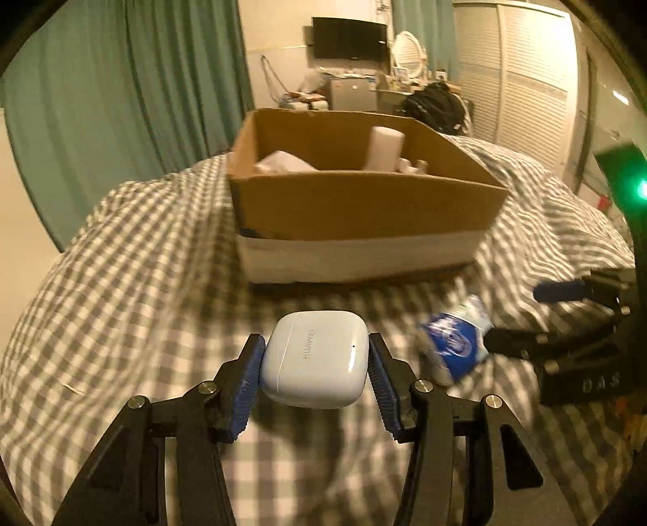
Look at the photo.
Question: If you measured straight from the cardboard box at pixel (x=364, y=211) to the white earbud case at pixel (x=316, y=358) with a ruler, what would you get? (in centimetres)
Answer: The distance of the cardboard box at pixel (x=364, y=211) from the white earbud case at pixel (x=316, y=358) is about 9.1 cm.

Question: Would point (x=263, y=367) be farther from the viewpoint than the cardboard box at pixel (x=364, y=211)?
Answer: no

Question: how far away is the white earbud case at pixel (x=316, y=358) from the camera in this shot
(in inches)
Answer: In this image, the depth of the white earbud case at pixel (x=316, y=358) is roughly 3.9 in.

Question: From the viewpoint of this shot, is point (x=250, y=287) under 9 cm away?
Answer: no

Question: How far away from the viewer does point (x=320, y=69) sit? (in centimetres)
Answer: From the lens, point (x=320, y=69) is about 157.0 cm away.

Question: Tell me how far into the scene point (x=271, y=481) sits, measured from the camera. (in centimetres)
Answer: From the lens, point (x=271, y=481) is about 8.7 cm away.

